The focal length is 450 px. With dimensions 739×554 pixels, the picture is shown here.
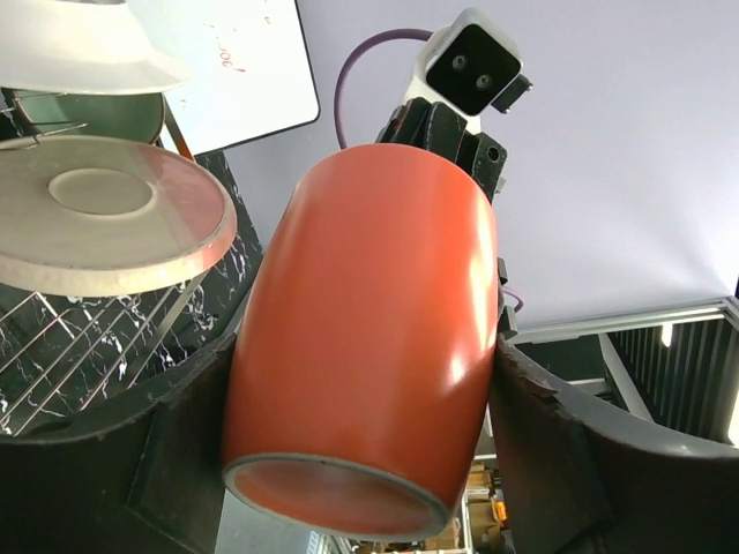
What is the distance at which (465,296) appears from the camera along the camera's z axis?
12.5 centimetres

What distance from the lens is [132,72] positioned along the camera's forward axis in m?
0.308

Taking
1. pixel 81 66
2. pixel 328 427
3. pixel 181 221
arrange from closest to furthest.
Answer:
pixel 328 427 < pixel 81 66 < pixel 181 221

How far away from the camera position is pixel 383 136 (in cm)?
24.3

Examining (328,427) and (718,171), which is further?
(718,171)

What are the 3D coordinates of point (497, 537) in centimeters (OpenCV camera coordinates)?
(102.5, 208.6, 363.3)

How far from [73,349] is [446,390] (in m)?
0.462

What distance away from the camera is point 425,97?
0.853ft

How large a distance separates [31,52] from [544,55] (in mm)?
721

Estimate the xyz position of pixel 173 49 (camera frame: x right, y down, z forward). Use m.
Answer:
(-0.263, -0.309, 0.593)

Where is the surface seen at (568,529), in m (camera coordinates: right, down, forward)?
(0.036, 0.045, 0.080)

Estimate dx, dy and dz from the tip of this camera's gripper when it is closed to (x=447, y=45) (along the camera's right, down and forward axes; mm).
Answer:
(43, -148, 94)

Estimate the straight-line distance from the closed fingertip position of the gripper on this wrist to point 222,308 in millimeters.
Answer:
627

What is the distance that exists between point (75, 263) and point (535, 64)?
744 millimetres

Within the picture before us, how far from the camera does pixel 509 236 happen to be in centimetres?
92.5

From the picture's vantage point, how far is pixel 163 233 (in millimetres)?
336

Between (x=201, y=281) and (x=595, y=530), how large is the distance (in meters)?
0.681

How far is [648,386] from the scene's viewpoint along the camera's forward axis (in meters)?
4.002

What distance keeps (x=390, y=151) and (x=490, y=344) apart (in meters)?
0.070

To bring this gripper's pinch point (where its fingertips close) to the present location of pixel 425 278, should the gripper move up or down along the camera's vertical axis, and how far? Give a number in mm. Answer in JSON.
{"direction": "up", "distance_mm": 20}

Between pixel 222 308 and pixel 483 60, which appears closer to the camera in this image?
pixel 483 60

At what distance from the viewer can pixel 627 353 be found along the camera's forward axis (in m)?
4.303

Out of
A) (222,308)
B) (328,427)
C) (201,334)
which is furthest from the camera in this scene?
(222,308)

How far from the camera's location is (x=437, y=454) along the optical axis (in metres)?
0.103

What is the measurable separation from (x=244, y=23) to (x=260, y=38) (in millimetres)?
31

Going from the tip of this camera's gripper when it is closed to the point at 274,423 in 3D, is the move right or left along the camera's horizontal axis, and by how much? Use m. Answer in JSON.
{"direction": "left", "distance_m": 0.020}

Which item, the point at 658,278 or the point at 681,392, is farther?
the point at 681,392
